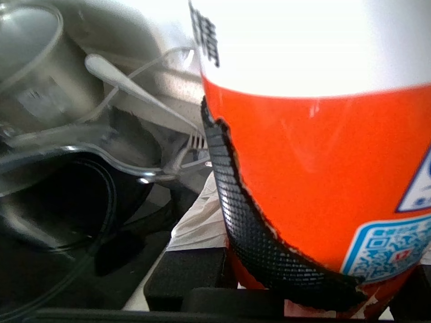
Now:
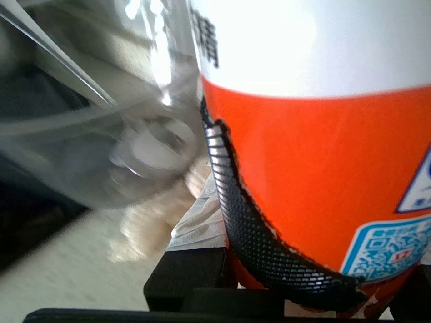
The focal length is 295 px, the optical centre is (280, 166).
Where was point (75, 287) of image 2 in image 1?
hidden
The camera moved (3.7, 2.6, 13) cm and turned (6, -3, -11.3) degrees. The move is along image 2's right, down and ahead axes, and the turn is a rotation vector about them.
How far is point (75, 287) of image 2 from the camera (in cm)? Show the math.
Match in image 1: hidden, so can't triangulate
Estimated depth ≈ 17.1 cm
